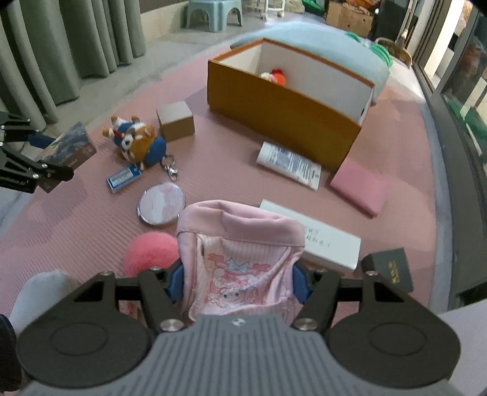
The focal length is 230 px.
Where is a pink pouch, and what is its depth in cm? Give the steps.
Pixel: (239, 252)
Edges: (181, 259), (294, 262)
Apparent size = sqrt((294 - 181)**2 + (262 - 259)**2) = 113 px
Real size ~ 5.8 cm
Depth = focal length * real size / apparent size = 230 * 5.8 / 113 = 11.8 cm
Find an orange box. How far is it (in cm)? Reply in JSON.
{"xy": [315, 116], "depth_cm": 32.4}
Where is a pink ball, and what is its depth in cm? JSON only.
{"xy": [154, 248], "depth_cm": 20.8}
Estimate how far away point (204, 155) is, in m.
0.367
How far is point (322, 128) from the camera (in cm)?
33.4
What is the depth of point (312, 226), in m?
0.292
